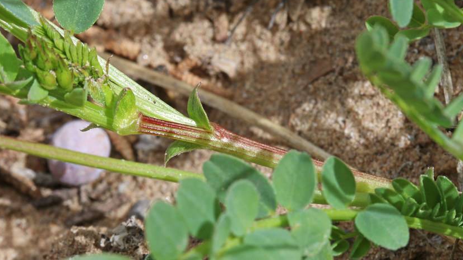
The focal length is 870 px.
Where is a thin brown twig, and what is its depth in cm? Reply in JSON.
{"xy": [219, 105], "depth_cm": 15.5}
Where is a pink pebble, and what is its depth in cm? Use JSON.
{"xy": [79, 145], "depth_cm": 15.7}
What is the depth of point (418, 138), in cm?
13.9
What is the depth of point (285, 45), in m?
0.155
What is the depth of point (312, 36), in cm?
15.4
